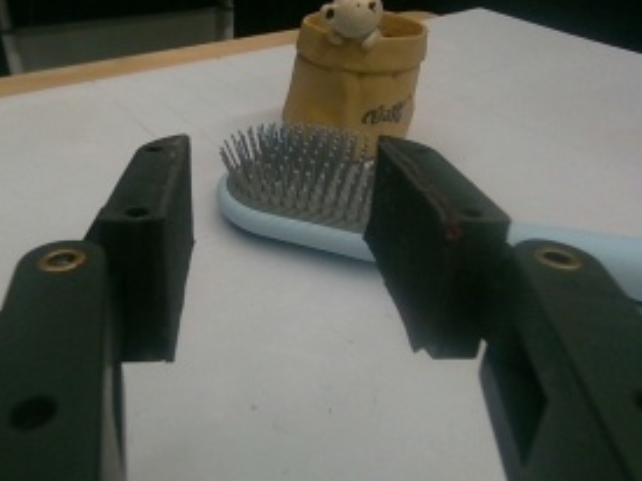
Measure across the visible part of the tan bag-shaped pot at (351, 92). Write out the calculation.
Actual span ≈ 7.3 cm
Edge pixels: (294, 67), (413, 90)
Apparent span = √((413 − 294)² + (90 − 67)²) = 121 px
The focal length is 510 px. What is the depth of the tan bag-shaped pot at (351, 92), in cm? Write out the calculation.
Distance = focal length × actual span ÷ apparent span = 510 × 7.3 ÷ 121 = 30.8 cm
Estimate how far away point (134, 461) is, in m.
0.158
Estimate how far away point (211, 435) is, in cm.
16.7
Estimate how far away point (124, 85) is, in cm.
41.7
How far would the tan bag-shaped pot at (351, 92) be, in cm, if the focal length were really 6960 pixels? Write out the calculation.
Distance = focal length × actual span ÷ apparent span = 6960 × 7.3 ÷ 121 = 419.9 cm
